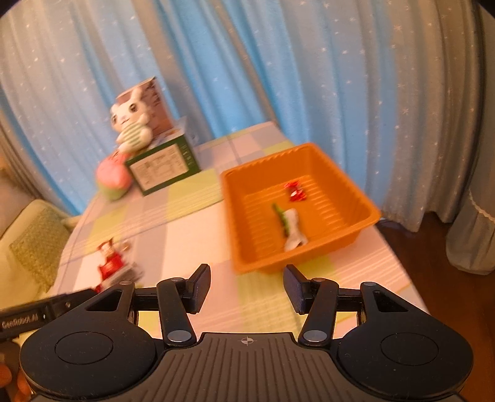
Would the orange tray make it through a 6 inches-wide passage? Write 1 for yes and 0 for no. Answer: 0
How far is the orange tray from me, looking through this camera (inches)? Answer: 15.7 inches.
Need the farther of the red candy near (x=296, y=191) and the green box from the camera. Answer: The green box.
